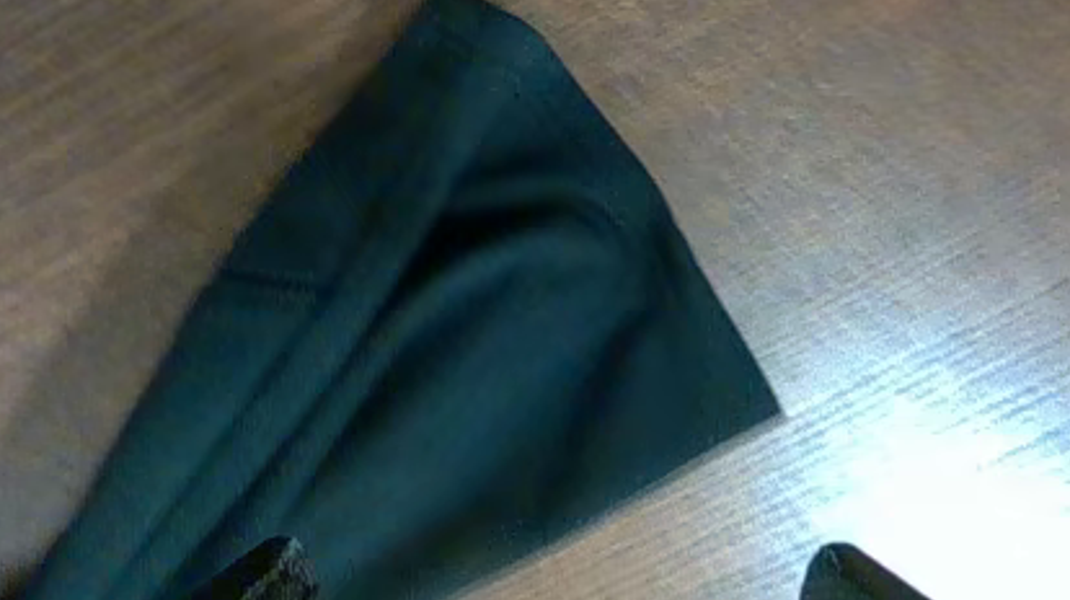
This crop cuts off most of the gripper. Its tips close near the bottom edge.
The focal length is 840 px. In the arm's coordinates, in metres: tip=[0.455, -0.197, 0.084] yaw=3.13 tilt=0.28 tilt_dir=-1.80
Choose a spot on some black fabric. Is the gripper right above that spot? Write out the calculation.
Black fabric: pixel (456, 360)
Where the gripper would land: (531, 371)
Offset right in the picture: about -0.016 m
Offset up in the picture: about 0.003 m
Picture right, in the arm's axes = (cos(yaw), sin(yaw)) = (cos(3.13), sin(3.13)) = (-1.000, 0.012)
Picture up, in the arm's axes = (-sin(yaw), cos(yaw)) = (-0.012, -1.000)
Move = offset right * picture right + offset up * picture up = -0.016 * (-1.000, 0.012) + 0.003 * (-0.012, -1.000) = (0.016, -0.003) m
Goal = tip + move = (0.455, -0.197) + (0.016, -0.003) = (0.471, -0.200) m
Distance to move = sqrt(0.016^2 + (-0.003)^2) = 0.016 m
Lined up (within 0.02 m)? 0.016 < 0.02, so yes
